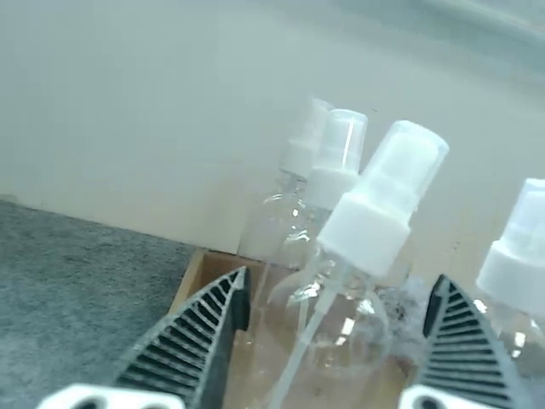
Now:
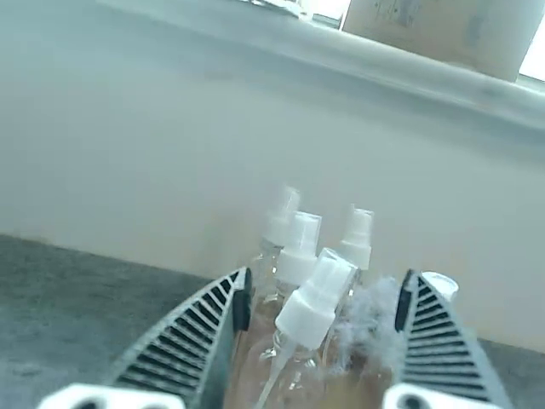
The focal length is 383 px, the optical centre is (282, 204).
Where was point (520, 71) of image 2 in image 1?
out of view
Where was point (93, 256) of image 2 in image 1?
[72, 221]
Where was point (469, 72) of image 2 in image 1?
out of view
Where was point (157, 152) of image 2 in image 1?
[147, 92]
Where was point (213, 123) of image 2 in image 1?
[214, 57]
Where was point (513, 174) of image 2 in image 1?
out of view
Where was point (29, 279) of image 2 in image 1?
out of view
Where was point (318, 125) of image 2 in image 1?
[340, 59]
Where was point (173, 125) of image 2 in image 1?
[166, 59]
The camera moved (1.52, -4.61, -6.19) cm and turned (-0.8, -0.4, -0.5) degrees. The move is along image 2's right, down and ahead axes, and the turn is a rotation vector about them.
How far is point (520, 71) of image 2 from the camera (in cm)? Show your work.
Same point in image 1: out of view, so can't triangulate
Estimated depth ≈ 39.2 cm
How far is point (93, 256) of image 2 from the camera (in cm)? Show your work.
Same point in image 1: (72, 221)
Lens distortion: small
Corrected for the turn = (72, 221) rotated by (0.8, 0.4, 0.5) degrees = (75, 214)
Parallax in y = 214 - 256 = -42 px
Pixels from centre = 214 - 204 = 10 px
Depth = (focal length × move down - pixels from centre × move ahead) / parallax = (383 × (-4.61) - 10 × (-6.19)) / (-42) = (-1765.63 - (-61.9)) / (-42) = -1703.73 / (-42) = 40.6 cm
